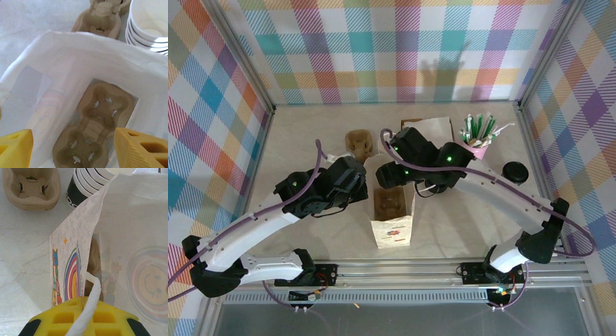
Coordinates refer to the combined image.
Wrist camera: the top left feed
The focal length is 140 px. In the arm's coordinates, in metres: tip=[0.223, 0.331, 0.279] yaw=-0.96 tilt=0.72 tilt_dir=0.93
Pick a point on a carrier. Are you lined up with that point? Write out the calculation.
Carrier: at (100, 126)
Where the gripper would land if lowered straight down: (99, 121)
Error right in the image: about 0.003 m
Error up in the image: about -0.010 m
Image right, in the arm's axes = (cos(yaw), sin(yaw)) = (cos(-0.96), sin(-0.96)) = (0.574, -0.819)
Image up, in the arm's axes = (-sin(yaw), cos(yaw)) = (0.819, 0.574)
Move = error right * image right + error up * image up = 0.003 * (0.574, -0.819) + (-0.010) * (0.819, 0.574) = (-0.006, -0.008) m
Target = tip + move = (0.223, 0.331) + (-0.006, -0.008) = (0.217, 0.323) m
Distance to move = sqrt((-0.006)^2 + (-0.008)^2) = 0.010 m
Lined up (within 0.02 m)? 0.010 < 0.02, so yes
